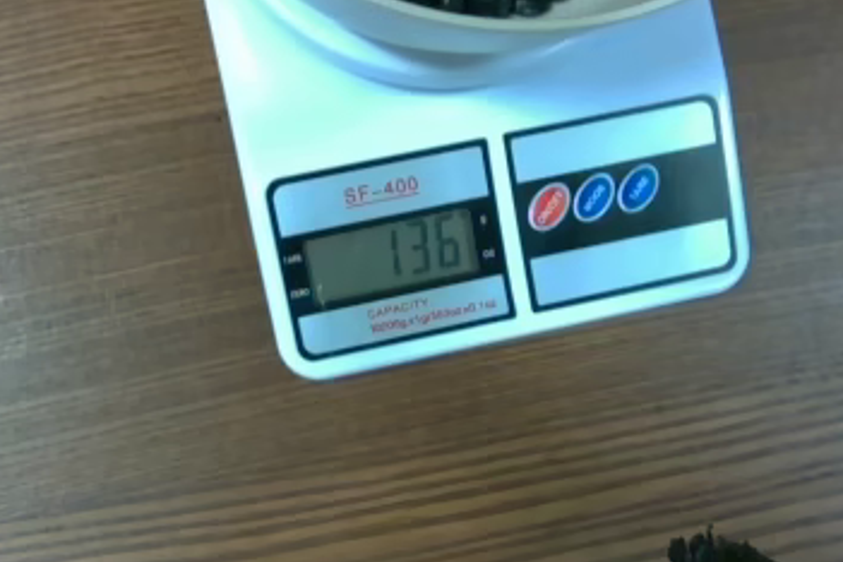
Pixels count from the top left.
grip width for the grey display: 2.0 cm
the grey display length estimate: 5.0 cm
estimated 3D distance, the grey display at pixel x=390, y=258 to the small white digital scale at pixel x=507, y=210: 3.9 cm
